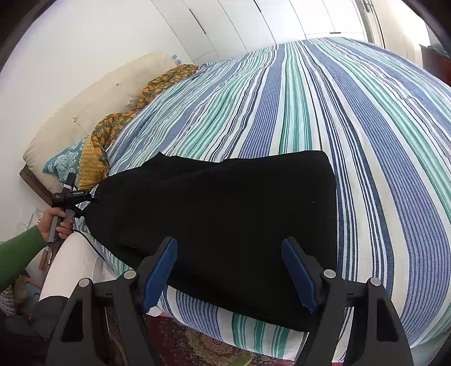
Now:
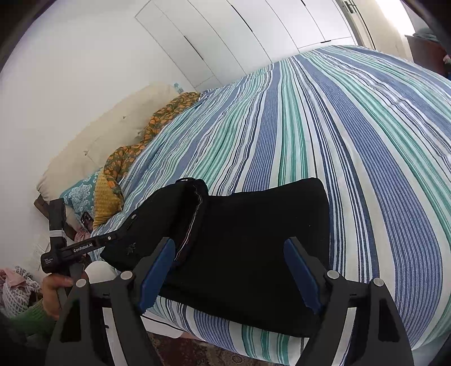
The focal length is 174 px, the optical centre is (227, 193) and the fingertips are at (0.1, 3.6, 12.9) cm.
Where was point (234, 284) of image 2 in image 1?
[226, 261]
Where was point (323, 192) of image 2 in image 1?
[329, 167]
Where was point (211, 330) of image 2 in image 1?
[196, 315]
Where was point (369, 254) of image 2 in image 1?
[382, 240]
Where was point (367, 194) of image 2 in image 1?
[377, 178]
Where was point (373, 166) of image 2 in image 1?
[382, 152]
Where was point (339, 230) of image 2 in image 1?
[348, 211]
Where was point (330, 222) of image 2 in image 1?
[338, 201]
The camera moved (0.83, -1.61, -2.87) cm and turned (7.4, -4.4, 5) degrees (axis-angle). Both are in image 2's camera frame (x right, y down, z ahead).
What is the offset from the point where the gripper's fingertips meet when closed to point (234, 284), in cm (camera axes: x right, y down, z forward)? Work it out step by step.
Same point in image 1: (226, 261)
Lens distortion: noticeable, but triangulation still works here
Without the rotation = (226, 261) rotated by (-7.4, 4.4, -5) degrees = (247, 288)
Parallax in x = 247 - 234 = 13 px
Pixels from centre = 247 - 227 = 20 px
Depth = (focal length × move right - pixels from centre × move ahead) / parallax = (174 × 0.83 - 20 × (-2.87)) / 13 = (144.42 - (-57.4)) / 13 = 201.82 / 13 = 15.5 cm
Right of the camera ≈ 0.7 cm
Down from the camera ≈ 9.0 cm
Offset = (right, down, depth) - fingertips = (0.7, 9.0, 15.5) - (0.1, 3.6, 12.9) = (0.6, 5.4, 2.6) cm
If I closed now, would that point be between the fingertips? no
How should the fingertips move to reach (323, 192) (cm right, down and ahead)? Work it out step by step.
Same point in image 1: (329, 167)
Lens distortion: too large to triangulate
Estimated depth ≈ 18.0 cm
Right of the camera ≈ 11.1 cm
Down from the camera ≈ -0.2 cm
Offset = (right, down, depth) - fingertips = (11.1, -0.2, 18.0) - (0.1, 3.6, 12.9) = (11.0, -3.8, 5.1) cm
If I closed now, would that point be between the fingertips? no
